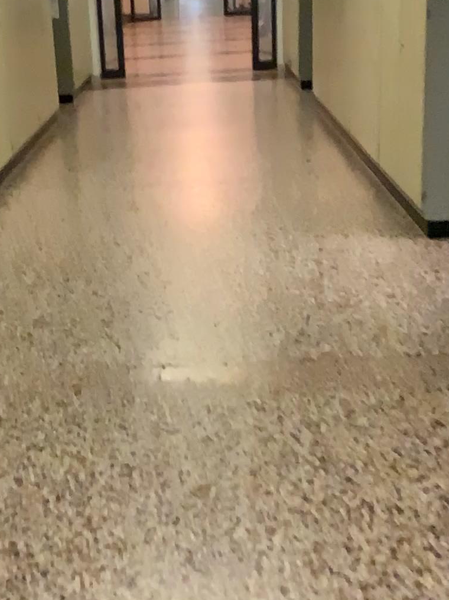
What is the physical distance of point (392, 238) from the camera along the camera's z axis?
5.06m

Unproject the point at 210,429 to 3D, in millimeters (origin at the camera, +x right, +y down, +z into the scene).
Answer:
(-47, 428, 3162)

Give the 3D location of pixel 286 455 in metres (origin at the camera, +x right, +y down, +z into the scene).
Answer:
(0.19, 0.48, 2.98)

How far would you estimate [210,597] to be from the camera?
2.34m

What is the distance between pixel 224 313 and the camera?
4151 mm

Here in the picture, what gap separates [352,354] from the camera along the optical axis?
3699 mm

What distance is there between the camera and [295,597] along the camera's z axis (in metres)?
2.34

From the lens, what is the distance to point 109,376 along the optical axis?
11.7ft

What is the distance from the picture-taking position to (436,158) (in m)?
4.76

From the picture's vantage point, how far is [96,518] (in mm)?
2670

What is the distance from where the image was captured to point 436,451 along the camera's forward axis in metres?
2.97
